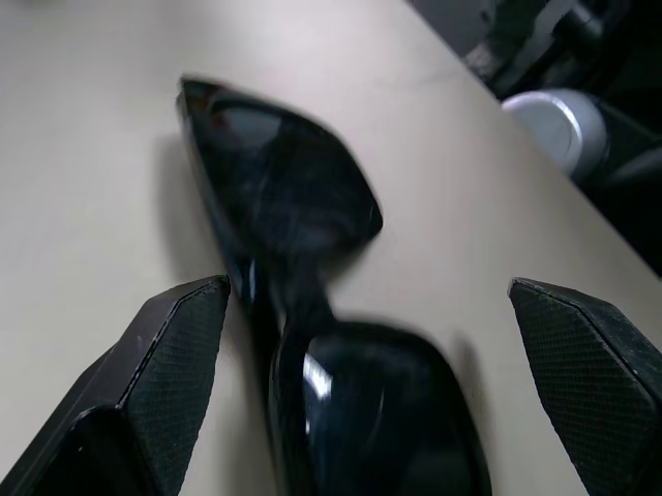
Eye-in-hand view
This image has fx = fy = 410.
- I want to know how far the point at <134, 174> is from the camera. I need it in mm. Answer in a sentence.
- The distance between the lens and the point at <134, 174> is 118 mm.
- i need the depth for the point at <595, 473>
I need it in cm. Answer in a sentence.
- Seen from the camera, the point at <595, 473> lies at a depth of 6.9 cm.
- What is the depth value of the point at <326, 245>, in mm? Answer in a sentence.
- The distance between the lens and the point at <326, 245> is 107 mm.
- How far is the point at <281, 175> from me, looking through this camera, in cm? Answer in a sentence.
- The estimated depth of the point at <281, 175> from the camera is 11.1 cm.
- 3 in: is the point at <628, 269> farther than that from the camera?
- Yep
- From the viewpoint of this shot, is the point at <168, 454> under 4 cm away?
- Nope
